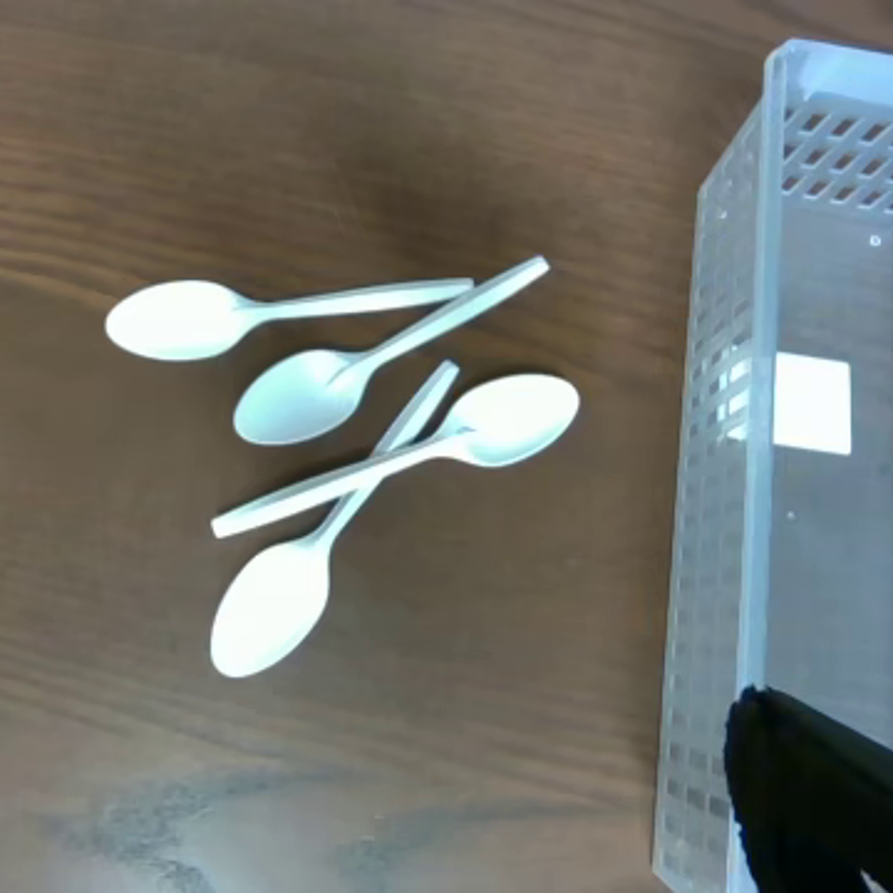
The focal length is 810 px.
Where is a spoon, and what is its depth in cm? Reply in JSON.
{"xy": [514, 413], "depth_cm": 35.9}
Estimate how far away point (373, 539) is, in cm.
35.2
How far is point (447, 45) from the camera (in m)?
0.41
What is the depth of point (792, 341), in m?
0.38
